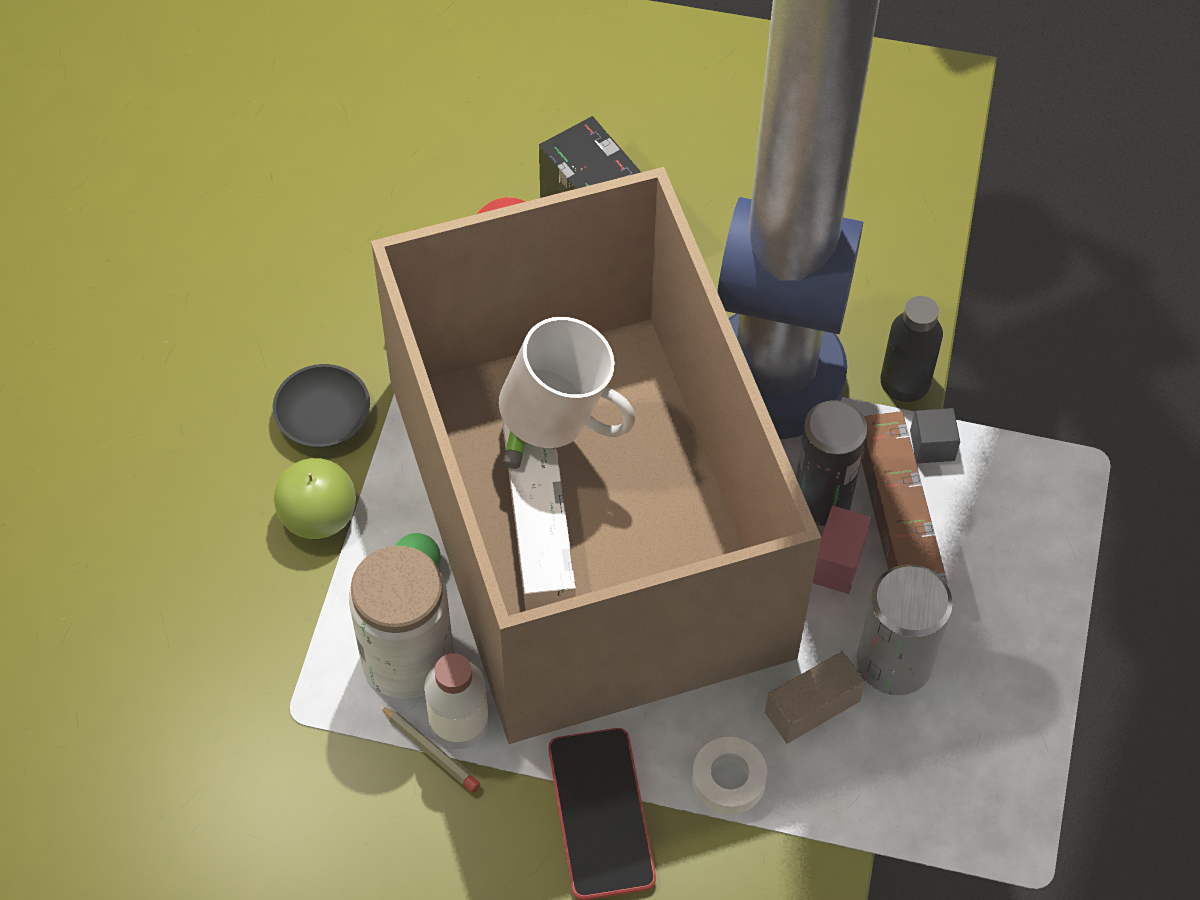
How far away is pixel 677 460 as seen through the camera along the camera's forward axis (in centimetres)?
200.7

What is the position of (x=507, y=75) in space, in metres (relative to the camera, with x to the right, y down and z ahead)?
(-0.094, -0.379, 2.241)

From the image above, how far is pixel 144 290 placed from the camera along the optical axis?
2104mm

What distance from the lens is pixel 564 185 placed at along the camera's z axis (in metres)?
2.090

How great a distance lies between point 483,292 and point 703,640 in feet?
1.246

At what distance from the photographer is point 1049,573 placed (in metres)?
1.954

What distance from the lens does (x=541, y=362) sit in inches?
77.19

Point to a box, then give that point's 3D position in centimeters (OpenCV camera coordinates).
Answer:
(898, 495), at (26.3, 4.0, 194.9)

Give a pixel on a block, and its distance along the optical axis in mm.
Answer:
(935, 435), 1984 mm

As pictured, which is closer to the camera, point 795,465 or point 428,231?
point 428,231

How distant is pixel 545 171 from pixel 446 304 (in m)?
0.224

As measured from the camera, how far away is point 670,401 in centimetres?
203.9

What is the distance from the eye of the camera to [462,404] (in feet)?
6.679

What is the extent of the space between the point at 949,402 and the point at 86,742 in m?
1.342

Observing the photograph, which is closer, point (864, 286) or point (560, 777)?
point (560, 777)

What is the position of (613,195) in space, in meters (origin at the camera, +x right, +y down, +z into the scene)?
(0.012, -0.218, 1.901)

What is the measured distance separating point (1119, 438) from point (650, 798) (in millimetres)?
1184

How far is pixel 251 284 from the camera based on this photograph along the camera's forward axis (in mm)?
2108

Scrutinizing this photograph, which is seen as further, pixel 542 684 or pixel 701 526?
pixel 701 526
